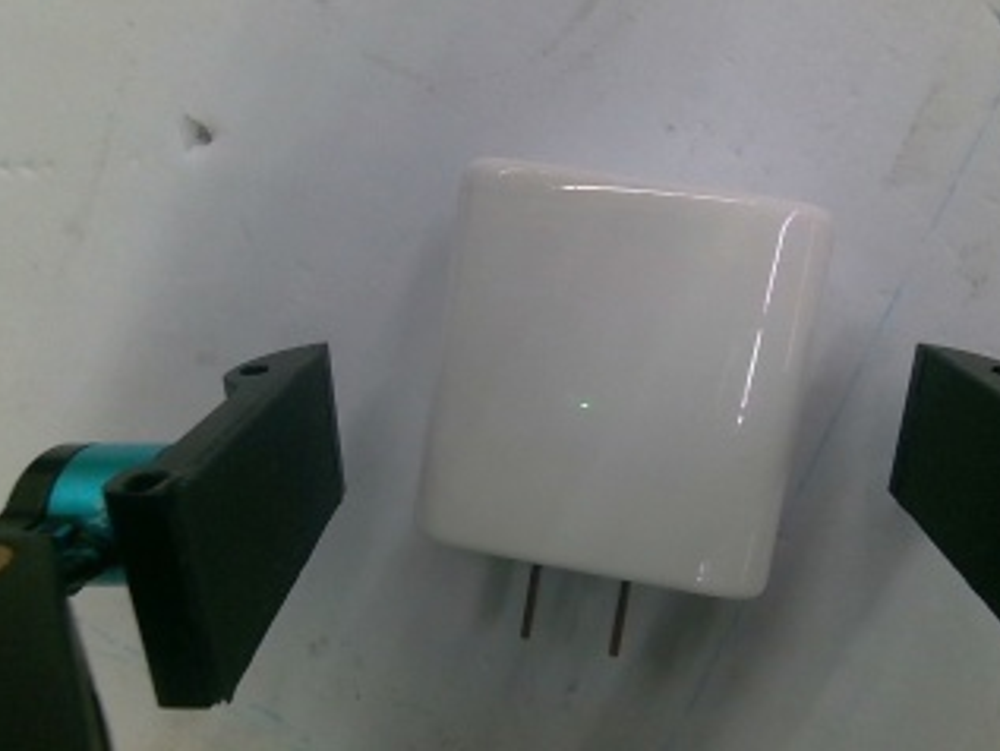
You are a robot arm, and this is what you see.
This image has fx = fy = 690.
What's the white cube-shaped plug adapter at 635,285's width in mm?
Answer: The true width of the white cube-shaped plug adapter at 635,285 is 43 mm.
